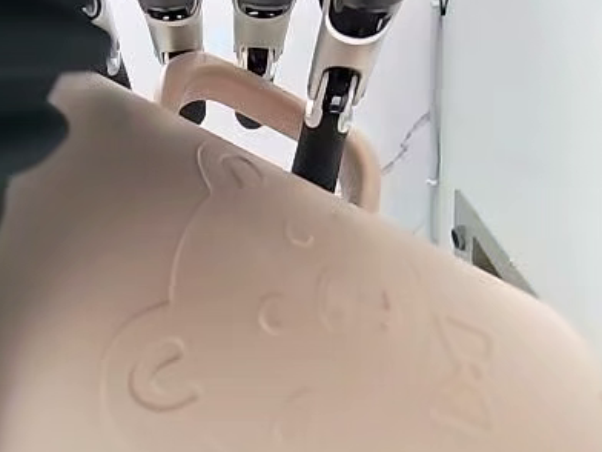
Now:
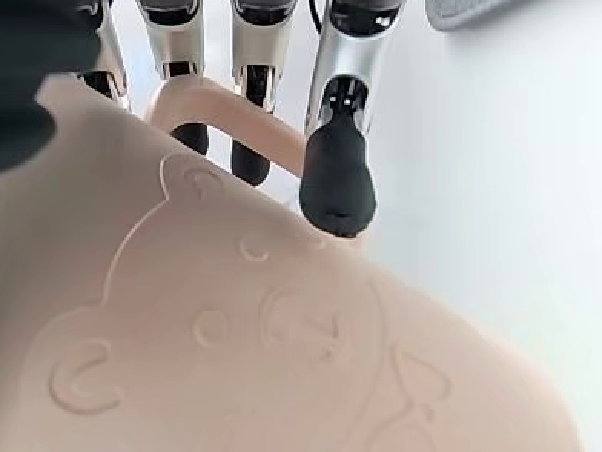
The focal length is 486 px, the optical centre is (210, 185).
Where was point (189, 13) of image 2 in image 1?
on the gripper
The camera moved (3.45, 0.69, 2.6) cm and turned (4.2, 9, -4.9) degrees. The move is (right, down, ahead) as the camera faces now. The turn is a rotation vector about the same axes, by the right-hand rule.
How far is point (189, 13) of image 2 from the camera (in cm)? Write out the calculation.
Same point in image 1: it moves with the camera, so can't triangulate
Estimated depth ≈ 12.9 cm
